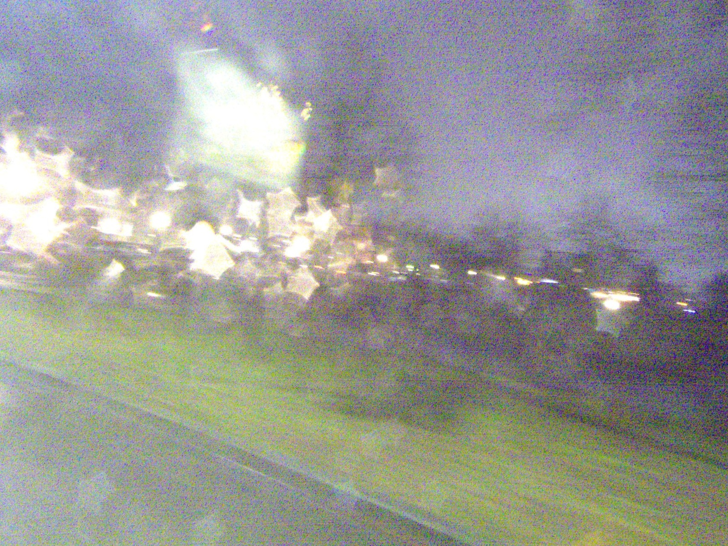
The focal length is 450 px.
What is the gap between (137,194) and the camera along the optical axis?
1421cm

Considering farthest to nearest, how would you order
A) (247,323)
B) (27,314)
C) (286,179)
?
(247,323) > (27,314) > (286,179)

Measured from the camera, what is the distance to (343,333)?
980cm

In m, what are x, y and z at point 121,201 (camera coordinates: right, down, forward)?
(-7.37, -2.10, 13.97)

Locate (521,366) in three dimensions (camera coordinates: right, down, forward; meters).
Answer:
(2.97, 1.68, 8.33)

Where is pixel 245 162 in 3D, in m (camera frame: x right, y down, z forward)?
(-1.39, -1.25, 5.38)

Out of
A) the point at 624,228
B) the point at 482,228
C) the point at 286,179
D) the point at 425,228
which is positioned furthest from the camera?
the point at 425,228

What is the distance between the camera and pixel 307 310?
535 inches

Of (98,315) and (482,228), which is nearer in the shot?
(98,315)

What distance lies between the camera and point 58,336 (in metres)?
6.46

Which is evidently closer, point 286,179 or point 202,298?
point 286,179

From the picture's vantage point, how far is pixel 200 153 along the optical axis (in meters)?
4.74

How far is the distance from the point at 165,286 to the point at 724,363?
19.3 metres

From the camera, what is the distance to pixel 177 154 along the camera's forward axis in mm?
4697

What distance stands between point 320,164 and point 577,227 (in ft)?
109

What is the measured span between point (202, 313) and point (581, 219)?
32452 mm

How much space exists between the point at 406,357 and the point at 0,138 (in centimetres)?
3622

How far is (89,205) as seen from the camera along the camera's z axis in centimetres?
1368

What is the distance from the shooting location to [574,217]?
114 ft

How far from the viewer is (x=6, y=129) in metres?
30.8

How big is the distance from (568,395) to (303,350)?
4.21m

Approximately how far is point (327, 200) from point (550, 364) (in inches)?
416

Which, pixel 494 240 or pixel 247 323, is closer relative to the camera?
pixel 247 323
